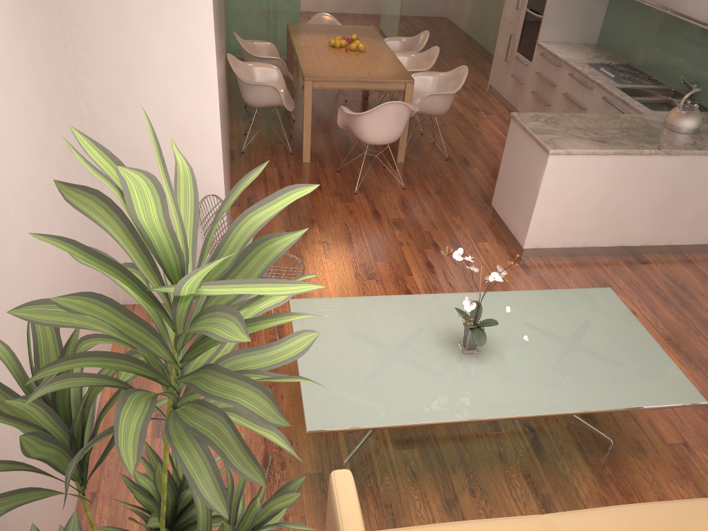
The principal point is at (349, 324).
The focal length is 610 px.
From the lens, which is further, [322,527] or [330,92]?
[330,92]

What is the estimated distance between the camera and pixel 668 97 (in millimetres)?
5737

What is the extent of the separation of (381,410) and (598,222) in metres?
2.99

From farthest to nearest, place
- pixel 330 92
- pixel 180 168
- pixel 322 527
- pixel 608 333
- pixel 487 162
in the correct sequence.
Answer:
pixel 330 92 → pixel 487 162 → pixel 608 333 → pixel 322 527 → pixel 180 168

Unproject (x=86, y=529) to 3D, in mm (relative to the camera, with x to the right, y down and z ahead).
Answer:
(-1174, 911, 2718)

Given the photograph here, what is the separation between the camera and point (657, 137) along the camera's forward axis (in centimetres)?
462

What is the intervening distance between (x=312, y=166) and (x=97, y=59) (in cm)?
300

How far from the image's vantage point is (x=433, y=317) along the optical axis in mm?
3195

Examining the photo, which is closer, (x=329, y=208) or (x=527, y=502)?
(x=527, y=502)

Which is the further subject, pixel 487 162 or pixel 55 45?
pixel 487 162

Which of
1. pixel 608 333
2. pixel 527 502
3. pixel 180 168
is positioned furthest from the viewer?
pixel 608 333

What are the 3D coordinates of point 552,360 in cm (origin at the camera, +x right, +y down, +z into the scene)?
(99, 17, 298)

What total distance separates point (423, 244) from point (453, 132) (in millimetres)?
2609

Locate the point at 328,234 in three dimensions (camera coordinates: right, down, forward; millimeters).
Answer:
(-167, -733, 4927)

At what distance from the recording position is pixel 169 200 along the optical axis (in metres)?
1.13

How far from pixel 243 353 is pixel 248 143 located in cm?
511

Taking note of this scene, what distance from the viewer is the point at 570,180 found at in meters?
4.45

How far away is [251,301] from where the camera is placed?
1193mm

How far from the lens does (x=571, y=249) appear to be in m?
4.88

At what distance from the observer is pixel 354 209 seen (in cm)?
529

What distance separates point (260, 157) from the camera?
19.8 feet

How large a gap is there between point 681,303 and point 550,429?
186cm

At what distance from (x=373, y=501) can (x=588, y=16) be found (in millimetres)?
6242
